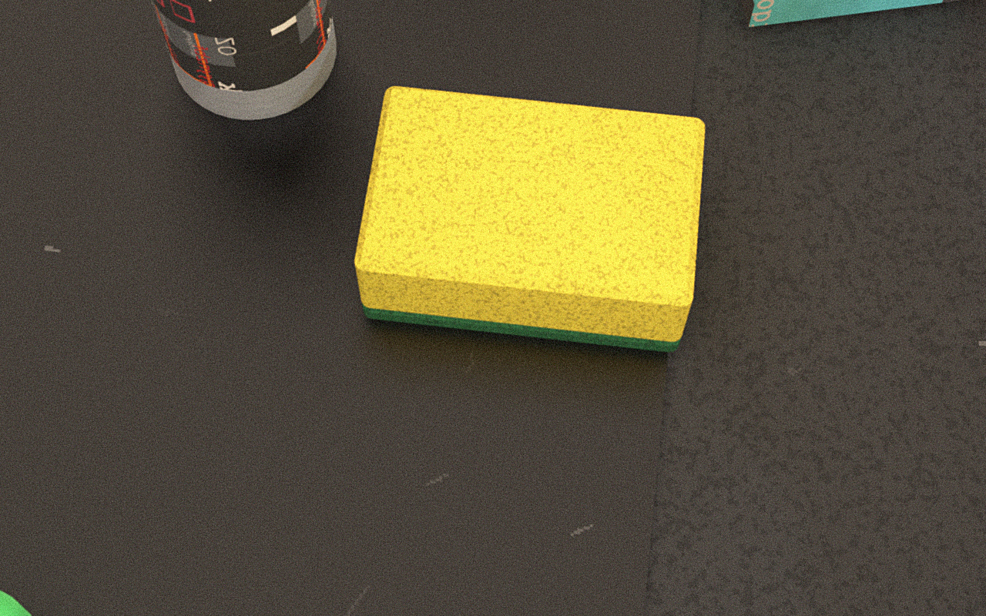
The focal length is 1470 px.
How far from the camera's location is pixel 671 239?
378mm

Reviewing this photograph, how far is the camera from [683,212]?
0.382 m

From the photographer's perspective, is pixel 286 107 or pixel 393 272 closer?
pixel 393 272

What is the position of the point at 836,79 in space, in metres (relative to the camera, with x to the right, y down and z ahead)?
(0.102, -0.068, 0.440)

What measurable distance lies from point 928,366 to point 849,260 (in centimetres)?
3.7

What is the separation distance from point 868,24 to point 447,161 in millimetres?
148

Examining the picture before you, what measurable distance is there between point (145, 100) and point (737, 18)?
0.179 meters

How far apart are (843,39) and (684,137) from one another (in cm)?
8.6

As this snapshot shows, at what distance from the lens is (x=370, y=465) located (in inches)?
15.19

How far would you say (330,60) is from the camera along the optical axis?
434mm

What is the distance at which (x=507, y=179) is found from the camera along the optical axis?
385 mm

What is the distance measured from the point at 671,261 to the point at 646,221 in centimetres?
1.3

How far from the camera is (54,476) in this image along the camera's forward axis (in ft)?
1.260

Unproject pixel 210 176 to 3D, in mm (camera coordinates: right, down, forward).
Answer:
(-81, -38, 422)

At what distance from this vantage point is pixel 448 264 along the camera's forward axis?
375 mm

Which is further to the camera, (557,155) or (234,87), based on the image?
(234,87)

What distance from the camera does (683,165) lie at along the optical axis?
0.387m

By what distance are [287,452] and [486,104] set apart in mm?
107

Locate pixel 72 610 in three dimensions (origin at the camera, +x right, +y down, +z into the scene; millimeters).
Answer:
(-105, 76, 369)

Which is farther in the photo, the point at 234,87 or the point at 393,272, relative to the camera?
the point at 234,87

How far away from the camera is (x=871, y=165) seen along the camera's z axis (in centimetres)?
42.7
